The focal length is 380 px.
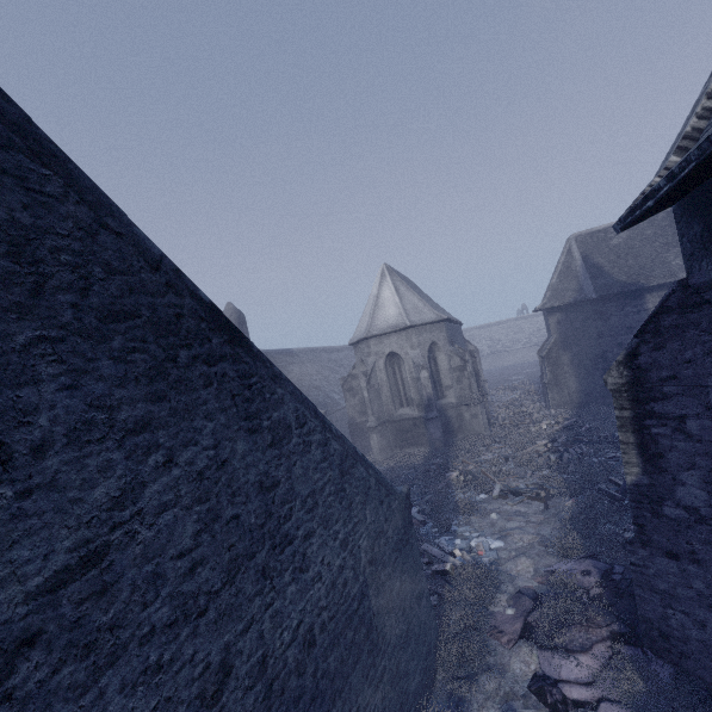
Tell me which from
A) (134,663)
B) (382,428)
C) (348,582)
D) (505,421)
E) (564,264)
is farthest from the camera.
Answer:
(564,264)

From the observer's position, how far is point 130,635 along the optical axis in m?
2.60

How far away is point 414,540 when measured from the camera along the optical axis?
7.48m

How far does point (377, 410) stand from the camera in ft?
74.5

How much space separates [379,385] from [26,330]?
21.0 meters

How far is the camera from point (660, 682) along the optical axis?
559cm

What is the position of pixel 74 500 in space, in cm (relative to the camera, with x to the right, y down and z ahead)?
(-182, 94, 249)

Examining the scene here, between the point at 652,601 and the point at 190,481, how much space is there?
23.7 feet

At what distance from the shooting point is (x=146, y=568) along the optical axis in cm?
279

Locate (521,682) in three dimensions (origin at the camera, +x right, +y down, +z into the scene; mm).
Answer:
(2873, 5662, 6401)

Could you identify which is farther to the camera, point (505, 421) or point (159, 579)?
point (505, 421)

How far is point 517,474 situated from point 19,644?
16788 mm

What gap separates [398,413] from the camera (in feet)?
75.5

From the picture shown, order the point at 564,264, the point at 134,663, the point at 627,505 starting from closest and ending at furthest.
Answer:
the point at 134,663, the point at 627,505, the point at 564,264

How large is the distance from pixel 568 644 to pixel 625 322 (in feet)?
71.1

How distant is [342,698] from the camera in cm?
450

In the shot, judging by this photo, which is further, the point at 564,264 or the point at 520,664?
the point at 564,264

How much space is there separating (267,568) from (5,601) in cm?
219

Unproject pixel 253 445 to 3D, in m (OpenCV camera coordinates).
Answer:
(-1.08, 0.95, 4.04)

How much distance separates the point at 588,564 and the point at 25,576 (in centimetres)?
1020

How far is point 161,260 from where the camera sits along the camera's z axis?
3554mm

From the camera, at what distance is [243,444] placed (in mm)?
3920
